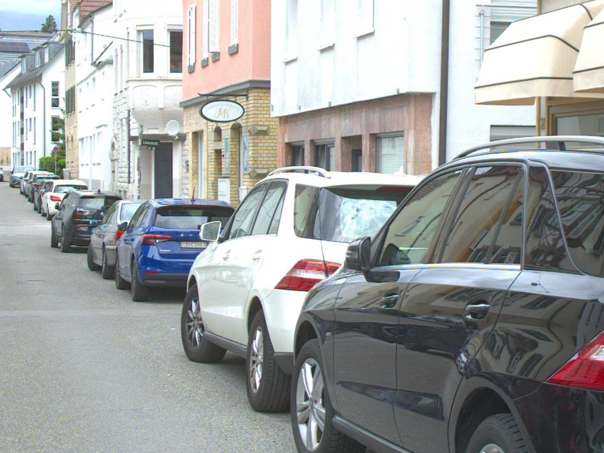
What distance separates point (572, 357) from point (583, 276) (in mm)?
378

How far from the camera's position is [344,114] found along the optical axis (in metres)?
24.1

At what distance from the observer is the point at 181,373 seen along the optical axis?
12.2 meters

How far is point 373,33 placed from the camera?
71.8 ft

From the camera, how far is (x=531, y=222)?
214 inches

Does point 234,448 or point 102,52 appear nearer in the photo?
point 234,448

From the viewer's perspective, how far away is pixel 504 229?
5.71 m

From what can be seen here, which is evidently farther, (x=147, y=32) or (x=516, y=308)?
(x=147, y=32)

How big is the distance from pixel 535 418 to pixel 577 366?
0.39 meters

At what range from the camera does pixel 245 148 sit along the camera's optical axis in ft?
111

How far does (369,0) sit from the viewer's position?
21994mm

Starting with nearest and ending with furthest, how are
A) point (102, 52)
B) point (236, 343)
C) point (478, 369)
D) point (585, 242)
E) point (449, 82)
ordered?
point (585, 242) → point (478, 369) → point (236, 343) → point (449, 82) → point (102, 52)

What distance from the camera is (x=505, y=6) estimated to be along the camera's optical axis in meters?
19.6

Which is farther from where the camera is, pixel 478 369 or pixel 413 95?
pixel 413 95

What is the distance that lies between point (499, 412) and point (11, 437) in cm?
448

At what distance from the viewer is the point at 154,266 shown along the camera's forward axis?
19.4 metres

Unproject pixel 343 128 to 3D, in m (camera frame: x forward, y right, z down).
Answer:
(24.05, 0.71, -1.66)

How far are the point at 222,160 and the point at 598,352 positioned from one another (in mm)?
32979

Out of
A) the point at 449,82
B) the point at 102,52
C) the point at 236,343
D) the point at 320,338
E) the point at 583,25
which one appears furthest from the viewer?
the point at 102,52

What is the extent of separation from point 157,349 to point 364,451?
652cm

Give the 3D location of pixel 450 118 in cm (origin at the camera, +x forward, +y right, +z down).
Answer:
(1953, 204, -147)

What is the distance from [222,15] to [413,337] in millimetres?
30061

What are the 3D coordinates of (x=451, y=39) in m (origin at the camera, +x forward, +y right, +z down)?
(19.48, 2.05, -2.54)
